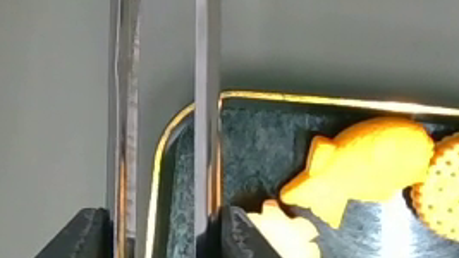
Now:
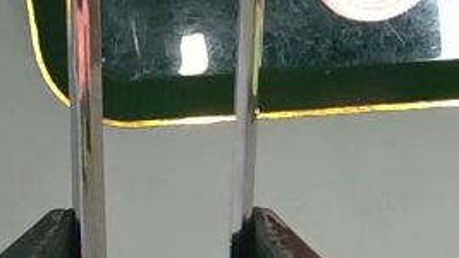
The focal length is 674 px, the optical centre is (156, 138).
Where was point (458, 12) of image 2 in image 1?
out of view
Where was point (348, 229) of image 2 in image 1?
out of view
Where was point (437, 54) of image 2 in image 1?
out of view
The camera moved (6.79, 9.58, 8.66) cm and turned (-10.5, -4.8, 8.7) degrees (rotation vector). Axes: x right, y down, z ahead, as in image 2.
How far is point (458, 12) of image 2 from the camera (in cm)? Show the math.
Match in image 1: out of view, so can't triangulate
Depth ~ 23.8 cm
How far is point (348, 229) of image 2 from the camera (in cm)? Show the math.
Match in image 1: out of view, so can't triangulate
Depth ~ 28.1 cm
